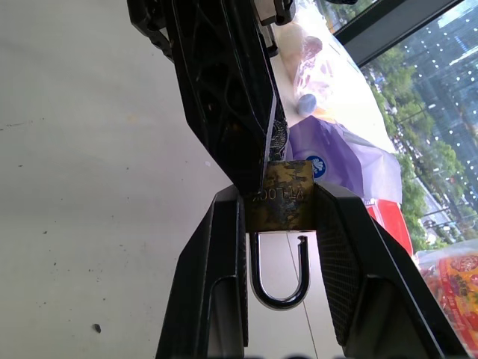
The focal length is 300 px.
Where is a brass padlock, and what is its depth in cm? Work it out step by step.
Location: (282, 207)
Endpoints: (278, 161), (280, 230)
Size in the image = sqrt((280 - 278)^2 + (230 - 161)^2) = 69 px
True size ≈ 2.3 cm
Distance from the camera = focal length * true size / size in the image = 300 * 2.3 / 69 = 10.0 cm
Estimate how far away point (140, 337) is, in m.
0.17
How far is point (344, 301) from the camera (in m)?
0.07
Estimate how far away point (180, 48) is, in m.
0.09
